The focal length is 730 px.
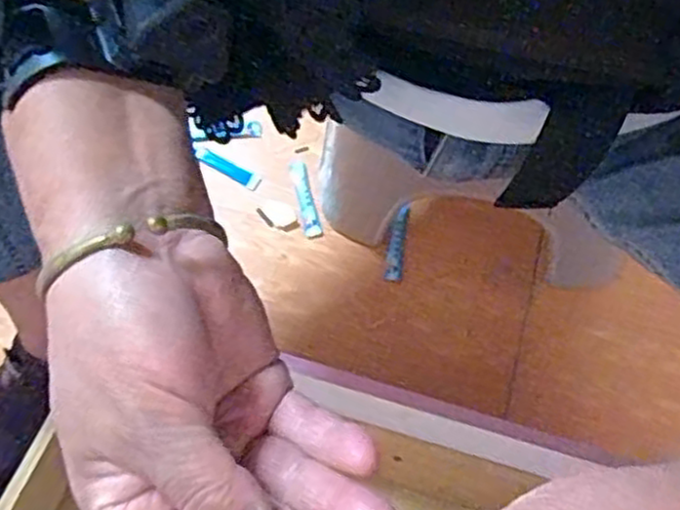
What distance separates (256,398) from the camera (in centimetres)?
24.9

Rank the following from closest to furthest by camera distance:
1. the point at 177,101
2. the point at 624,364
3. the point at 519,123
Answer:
the point at 177,101, the point at 519,123, the point at 624,364

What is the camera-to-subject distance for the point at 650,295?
674 millimetres

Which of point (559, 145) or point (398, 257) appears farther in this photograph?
point (398, 257)

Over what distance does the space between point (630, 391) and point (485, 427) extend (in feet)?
0.69

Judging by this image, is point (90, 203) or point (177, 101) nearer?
point (90, 203)

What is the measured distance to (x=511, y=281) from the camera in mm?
692

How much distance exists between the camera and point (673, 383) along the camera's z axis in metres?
0.64

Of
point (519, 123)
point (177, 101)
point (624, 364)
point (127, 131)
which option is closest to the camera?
point (127, 131)

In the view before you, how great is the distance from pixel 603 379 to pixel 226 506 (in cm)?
52.8

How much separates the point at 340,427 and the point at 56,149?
128 mm

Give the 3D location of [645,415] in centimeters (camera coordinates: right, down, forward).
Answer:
(27.6, 14.4, 63.3)

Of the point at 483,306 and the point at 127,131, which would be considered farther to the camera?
the point at 483,306

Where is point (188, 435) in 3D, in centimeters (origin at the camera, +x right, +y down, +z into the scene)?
(-4.1, 5.1, 21.0)

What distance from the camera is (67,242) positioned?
229 mm

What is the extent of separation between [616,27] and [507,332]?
396 mm

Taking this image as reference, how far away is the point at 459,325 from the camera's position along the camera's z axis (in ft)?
2.25

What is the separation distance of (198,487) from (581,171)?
233 mm

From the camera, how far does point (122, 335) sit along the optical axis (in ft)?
0.70

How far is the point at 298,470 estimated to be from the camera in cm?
23.1

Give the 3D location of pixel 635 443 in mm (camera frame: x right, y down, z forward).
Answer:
(264, 167, 627)

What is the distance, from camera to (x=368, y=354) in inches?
26.90

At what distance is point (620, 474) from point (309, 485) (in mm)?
93
